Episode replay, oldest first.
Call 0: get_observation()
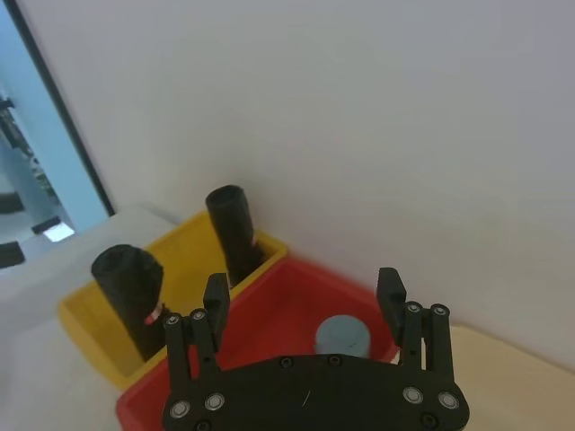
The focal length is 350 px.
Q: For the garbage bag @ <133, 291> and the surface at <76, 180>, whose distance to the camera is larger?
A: the surface at <76, 180>
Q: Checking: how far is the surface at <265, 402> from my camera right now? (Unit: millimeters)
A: 103 millimetres
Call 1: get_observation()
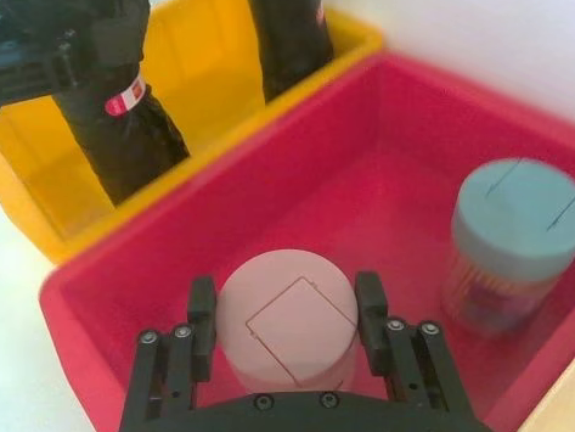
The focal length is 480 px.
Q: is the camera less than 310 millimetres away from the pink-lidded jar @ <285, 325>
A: yes
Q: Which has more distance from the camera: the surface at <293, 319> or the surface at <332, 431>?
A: the surface at <293, 319>
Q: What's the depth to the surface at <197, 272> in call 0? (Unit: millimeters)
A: 549 millimetres
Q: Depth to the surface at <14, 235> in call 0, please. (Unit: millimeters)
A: 1872 millimetres
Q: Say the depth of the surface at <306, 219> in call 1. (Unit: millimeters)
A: 310 millimetres
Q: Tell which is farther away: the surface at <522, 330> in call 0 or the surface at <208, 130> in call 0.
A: the surface at <208, 130> in call 0
